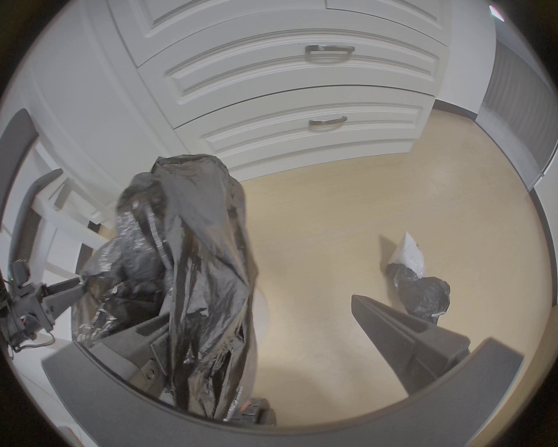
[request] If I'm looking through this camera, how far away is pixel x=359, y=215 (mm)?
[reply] 394mm
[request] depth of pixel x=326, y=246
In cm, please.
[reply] 37.1cm
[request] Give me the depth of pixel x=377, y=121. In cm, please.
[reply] 35.7cm
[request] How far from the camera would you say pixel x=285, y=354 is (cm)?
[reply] 26.9cm
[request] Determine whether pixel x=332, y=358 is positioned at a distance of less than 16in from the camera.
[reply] yes
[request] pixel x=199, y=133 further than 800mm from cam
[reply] no
